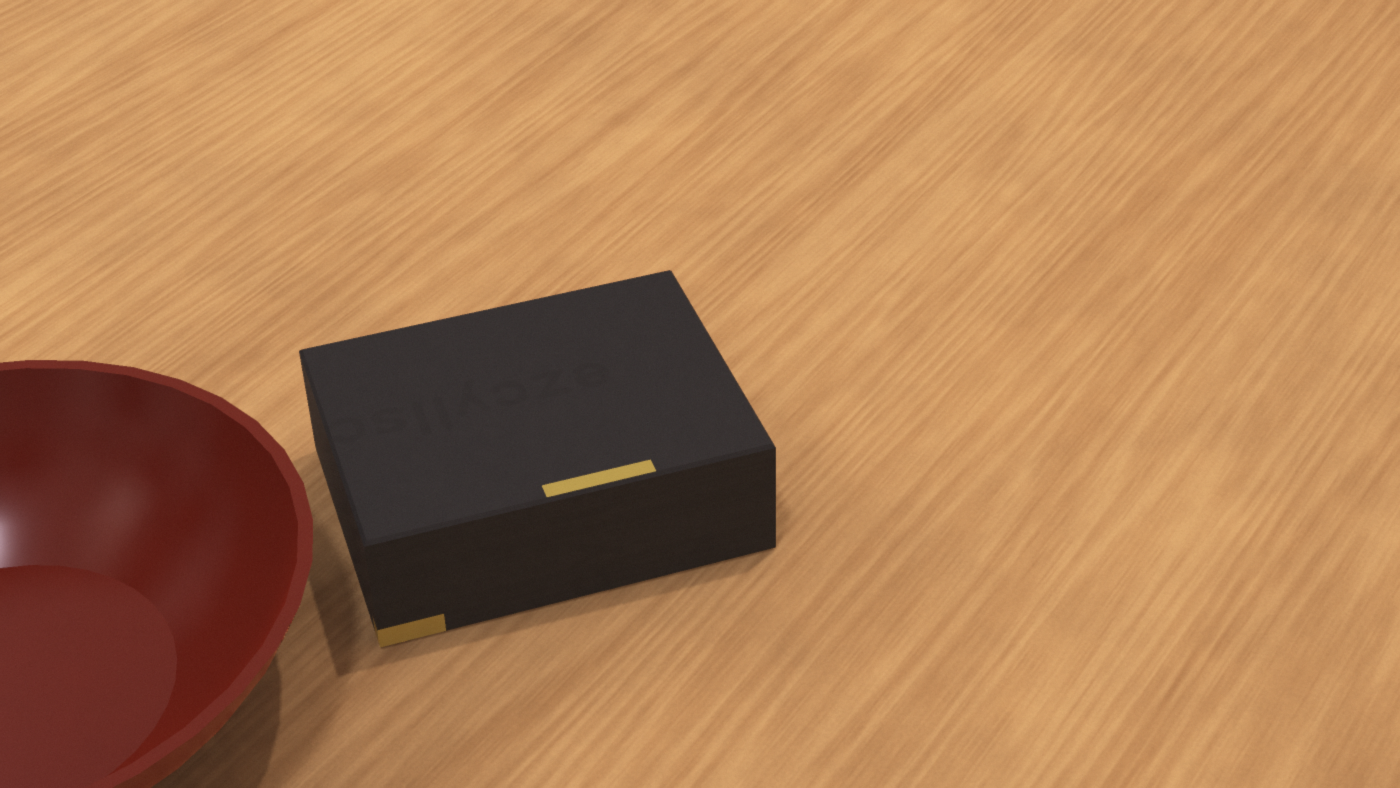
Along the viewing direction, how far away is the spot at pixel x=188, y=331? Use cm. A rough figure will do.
54
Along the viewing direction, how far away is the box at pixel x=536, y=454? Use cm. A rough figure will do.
45
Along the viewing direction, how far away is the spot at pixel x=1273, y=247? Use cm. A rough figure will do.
56
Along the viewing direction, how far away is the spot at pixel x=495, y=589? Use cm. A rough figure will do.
45
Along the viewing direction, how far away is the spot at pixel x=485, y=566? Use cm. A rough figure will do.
44
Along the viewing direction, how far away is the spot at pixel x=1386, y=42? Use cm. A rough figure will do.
64
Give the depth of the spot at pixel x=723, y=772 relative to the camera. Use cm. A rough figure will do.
42
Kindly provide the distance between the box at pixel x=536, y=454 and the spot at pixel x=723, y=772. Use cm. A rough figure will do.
8
